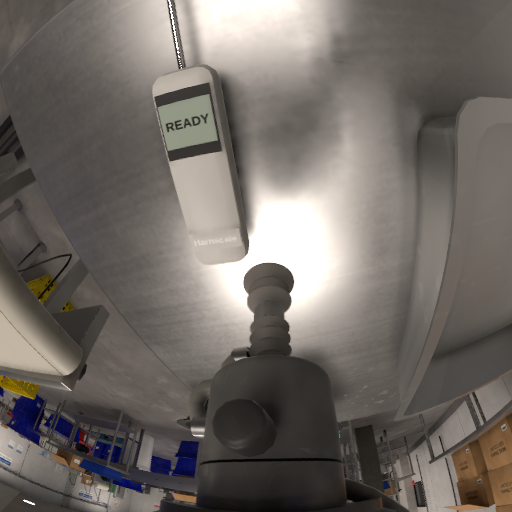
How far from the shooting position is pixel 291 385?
0.060 metres

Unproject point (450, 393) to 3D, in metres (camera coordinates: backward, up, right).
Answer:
(-0.221, -0.171, 0.241)

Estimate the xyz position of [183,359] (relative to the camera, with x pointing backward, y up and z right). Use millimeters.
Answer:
(-260, -114, -80)

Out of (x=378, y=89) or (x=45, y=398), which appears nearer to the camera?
(x=378, y=89)

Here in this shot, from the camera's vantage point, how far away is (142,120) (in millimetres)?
128

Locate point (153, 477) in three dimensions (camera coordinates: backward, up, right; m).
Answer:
(-2.193, -2.791, -1.291)

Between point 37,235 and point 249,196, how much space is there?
1.714 m

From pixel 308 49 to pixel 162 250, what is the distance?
16.3 cm

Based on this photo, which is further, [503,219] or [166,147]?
[503,219]

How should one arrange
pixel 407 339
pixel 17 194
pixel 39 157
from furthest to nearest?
1. pixel 17 194
2. pixel 407 339
3. pixel 39 157

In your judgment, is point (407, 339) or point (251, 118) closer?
point (251, 118)

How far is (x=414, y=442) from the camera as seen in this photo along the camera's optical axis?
13.712ft

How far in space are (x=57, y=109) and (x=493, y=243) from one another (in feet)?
1.207

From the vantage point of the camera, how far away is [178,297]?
0.206 meters

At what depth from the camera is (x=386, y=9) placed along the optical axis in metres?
0.084

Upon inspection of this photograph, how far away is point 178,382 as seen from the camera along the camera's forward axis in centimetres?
202.2

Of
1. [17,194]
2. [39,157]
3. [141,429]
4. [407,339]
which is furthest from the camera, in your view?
[141,429]

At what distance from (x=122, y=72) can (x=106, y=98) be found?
0.019 metres

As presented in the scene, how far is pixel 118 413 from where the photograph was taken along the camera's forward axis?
9.236 ft

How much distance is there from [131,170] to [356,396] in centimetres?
38.4

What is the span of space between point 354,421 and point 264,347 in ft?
11.582

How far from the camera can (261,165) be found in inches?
5.69

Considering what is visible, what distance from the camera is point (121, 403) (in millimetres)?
2535
